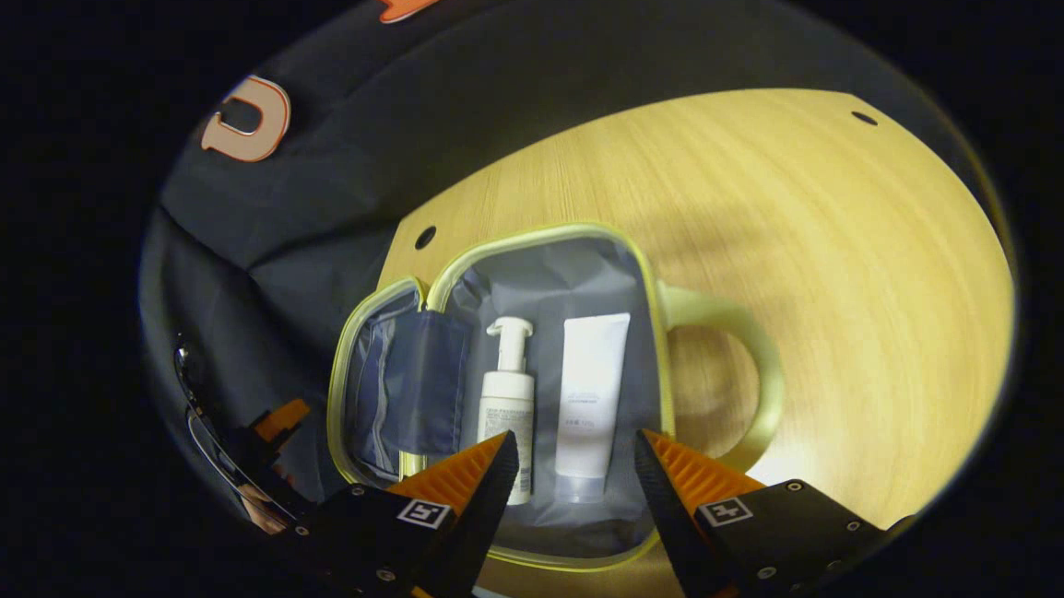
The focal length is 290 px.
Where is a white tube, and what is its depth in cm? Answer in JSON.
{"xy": [594, 334], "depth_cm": 24.8}
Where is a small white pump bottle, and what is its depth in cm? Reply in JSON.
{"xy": [508, 384], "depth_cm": 22.1}
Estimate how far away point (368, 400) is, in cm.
31.1
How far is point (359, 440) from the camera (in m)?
0.289
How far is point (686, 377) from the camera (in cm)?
20.9
